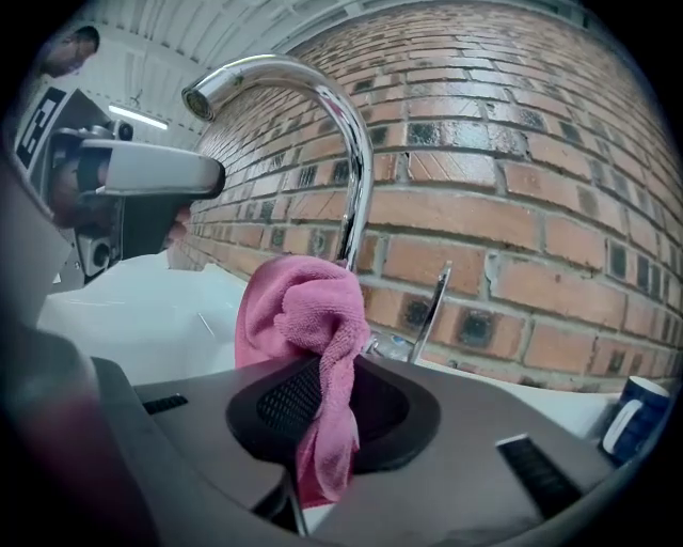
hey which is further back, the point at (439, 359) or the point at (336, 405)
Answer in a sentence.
The point at (439, 359) is the more distant one.
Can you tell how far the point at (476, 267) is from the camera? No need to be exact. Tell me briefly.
14 cm from the camera.
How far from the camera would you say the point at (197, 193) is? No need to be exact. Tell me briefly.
8 cm from the camera.
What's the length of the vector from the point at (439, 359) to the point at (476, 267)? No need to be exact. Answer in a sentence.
It comes to 11 cm.
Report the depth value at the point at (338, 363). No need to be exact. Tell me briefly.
About 9 cm from the camera.
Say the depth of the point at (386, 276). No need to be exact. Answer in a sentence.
Its depth is about 19 cm.
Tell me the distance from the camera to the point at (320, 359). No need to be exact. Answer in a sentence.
Its depth is about 9 cm.
